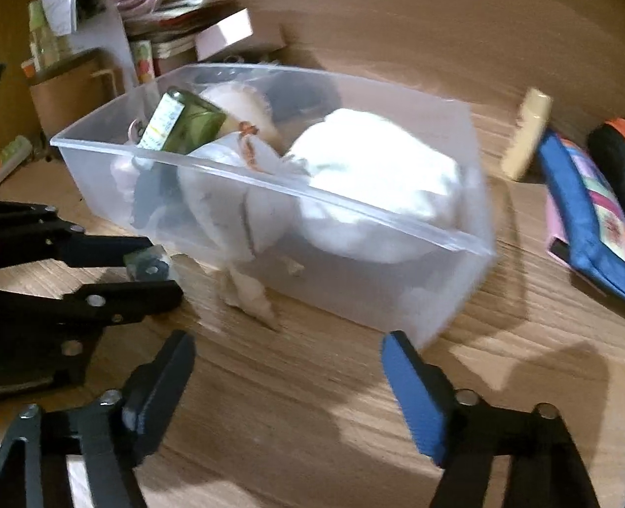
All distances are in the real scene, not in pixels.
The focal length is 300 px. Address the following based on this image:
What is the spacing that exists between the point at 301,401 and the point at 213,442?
0.043 m

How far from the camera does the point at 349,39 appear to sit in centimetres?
27.1

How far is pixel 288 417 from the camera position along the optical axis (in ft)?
0.390

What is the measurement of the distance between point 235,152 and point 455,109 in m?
0.165

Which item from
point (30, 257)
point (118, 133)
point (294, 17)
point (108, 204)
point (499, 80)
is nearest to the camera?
point (30, 257)

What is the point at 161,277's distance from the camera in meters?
0.144

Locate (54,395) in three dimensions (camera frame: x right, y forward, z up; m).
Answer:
(-0.133, 0.104, -0.075)

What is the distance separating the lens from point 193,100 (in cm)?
14.4

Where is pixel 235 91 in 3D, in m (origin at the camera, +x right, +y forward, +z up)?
(-0.052, 0.189, 0.115)

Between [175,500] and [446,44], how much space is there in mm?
402

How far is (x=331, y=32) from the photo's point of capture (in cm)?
27.2

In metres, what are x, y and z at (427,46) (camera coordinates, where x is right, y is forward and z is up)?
(0.125, 0.247, 0.214)

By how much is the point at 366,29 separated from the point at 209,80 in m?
0.173

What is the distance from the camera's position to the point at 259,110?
0.629ft

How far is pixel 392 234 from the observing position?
9.6 centimetres

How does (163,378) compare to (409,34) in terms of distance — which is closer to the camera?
(163,378)

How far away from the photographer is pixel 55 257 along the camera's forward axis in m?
0.117

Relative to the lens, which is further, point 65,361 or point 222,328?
point 222,328

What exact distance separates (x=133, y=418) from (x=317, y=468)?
0.266 ft

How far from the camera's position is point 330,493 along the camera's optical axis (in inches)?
3.79

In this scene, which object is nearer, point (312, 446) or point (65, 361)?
point (65, 361)

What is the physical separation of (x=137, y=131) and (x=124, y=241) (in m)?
0.095

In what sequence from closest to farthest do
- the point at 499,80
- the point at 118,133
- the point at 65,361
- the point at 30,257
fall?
1. the point at 65,361
2. the point at 30,257
3. the point at 118,133
4. the point at 499,80
